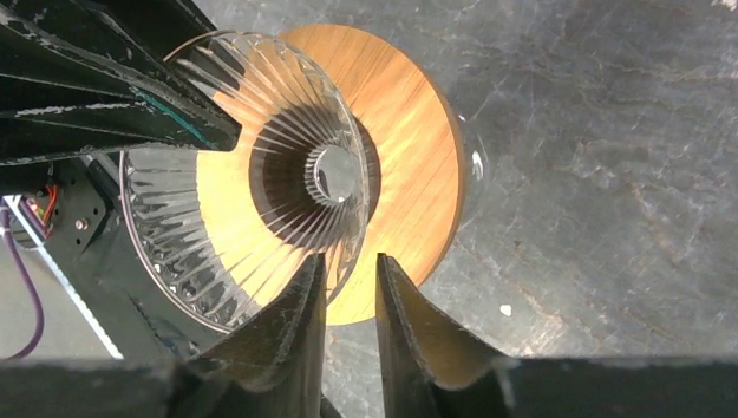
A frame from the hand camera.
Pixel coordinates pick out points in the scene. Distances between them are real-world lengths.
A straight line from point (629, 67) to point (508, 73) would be 65 millimetres long.
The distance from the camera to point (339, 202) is 216 millimetres.
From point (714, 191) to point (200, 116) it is 261 millimetres.
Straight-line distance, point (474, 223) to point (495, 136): 56 millimetres.
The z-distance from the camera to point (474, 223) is 325 millimetres.
